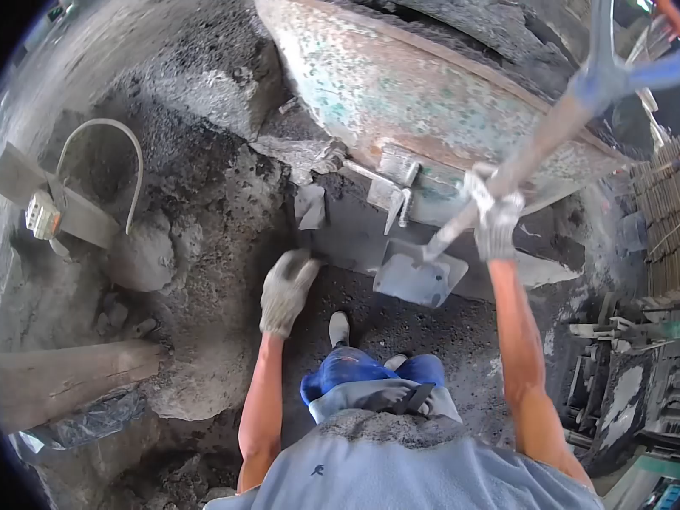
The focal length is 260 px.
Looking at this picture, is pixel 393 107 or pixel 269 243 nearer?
pixel 393 107

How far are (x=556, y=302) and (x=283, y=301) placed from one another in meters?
1.699

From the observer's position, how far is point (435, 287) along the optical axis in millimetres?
776

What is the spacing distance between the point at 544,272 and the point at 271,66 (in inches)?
52.87

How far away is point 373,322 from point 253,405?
1041mm

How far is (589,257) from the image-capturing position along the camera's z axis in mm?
1259

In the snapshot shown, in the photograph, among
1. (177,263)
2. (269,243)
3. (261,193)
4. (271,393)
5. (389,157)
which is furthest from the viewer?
(269,243)

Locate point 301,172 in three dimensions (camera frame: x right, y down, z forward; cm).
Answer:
(-12.4, -25.9, 79.0)

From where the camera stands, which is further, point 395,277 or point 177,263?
point 395,277

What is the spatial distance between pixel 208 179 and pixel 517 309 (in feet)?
2.388

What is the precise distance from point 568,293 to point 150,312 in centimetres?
216.5

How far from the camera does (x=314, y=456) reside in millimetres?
239

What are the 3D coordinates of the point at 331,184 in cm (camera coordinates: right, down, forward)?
(-2.8, -22.2, 80.5)

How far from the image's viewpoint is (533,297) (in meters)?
1.176

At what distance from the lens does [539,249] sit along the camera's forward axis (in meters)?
0.791

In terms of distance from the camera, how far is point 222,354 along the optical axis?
2.542ft

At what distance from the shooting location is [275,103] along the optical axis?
60.5cm

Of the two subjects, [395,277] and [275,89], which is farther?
[395,277]

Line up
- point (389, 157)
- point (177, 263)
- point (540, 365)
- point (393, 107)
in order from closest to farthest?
1. point (540, 365)
2. point (393, 107)
3. point (389, 157)
4. point (177, 263)

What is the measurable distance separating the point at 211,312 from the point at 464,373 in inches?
52.26

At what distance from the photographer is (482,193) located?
311 millimetres

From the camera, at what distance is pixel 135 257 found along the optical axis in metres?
0.499

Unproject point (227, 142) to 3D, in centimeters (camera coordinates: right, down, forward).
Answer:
(-31.0, -30.1, 61.6)
